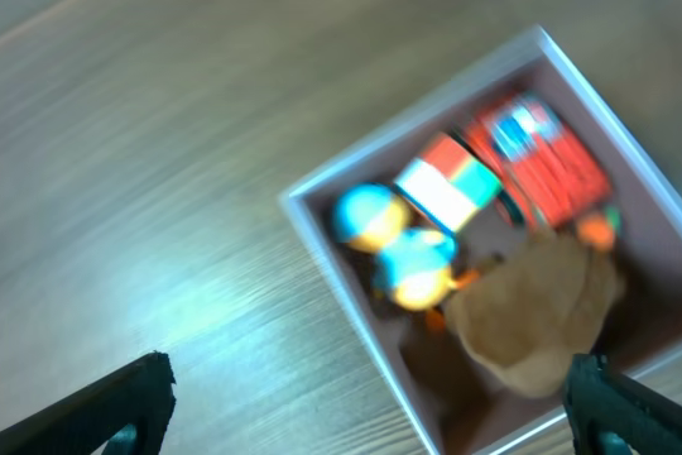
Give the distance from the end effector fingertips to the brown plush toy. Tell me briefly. Close to 181mm.
